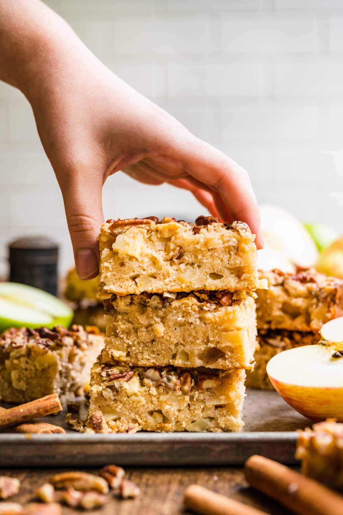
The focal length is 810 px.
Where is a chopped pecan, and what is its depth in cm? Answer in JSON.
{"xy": [79, 481], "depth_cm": 30.2}
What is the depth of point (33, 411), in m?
0.36
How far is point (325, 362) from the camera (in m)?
0.38
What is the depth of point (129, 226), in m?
0.36
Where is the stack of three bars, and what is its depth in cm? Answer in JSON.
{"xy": [175, 326], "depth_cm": 37.3}
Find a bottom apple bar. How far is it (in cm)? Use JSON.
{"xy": [165, 399], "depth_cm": 37.9}
